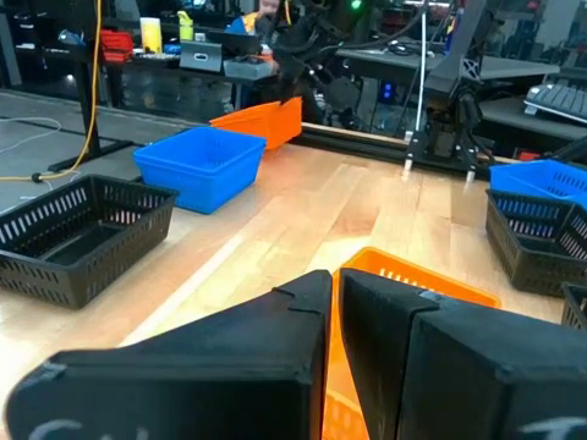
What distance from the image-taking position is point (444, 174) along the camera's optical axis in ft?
2.45

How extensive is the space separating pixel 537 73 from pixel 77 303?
133.0cm

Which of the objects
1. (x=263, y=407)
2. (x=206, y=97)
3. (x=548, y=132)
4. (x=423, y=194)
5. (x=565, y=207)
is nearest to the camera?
(x=263, y=407)

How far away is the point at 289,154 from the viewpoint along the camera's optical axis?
0.77 metres

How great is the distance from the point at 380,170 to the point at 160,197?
1.432ft

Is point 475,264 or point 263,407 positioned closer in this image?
point 263,407

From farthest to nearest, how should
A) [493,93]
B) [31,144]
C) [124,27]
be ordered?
[31,144] > [124,27] > [493,93]

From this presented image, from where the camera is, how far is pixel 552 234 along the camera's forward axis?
51.3 cm

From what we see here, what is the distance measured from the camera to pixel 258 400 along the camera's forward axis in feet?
0.12

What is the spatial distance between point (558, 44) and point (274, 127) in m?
2.70

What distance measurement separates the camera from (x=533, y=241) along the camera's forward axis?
0.52 metres

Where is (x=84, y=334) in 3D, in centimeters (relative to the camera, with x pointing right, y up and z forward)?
(-16.4, -9.0, 30.9)

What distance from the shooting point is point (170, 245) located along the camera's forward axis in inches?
17.38

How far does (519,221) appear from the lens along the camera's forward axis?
1.711ft

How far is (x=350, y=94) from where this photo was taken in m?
0.59

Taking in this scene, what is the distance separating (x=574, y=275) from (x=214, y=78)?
76.72 inches

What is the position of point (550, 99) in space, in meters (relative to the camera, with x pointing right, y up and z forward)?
(0.605, 0.283, 0.918)

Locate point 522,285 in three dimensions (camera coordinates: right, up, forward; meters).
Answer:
(0.238, -0.068, 0.406)

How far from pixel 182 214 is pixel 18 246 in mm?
184

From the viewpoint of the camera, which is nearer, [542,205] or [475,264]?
[475,264]

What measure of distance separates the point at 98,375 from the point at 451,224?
22.21 inches

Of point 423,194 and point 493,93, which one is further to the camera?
point 493,93

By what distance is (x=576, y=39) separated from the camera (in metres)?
2.50
